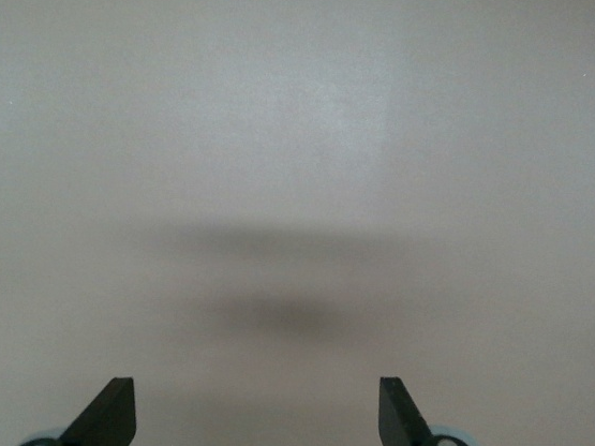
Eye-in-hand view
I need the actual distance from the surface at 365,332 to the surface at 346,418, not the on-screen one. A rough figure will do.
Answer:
10 cm
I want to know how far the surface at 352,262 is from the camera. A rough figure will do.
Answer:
43 cm
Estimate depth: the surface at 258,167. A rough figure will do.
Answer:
42 cm
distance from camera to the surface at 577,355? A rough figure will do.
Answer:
45 cm
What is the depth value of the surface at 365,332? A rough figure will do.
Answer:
44 cm
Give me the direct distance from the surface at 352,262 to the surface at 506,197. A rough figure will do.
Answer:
17 cm
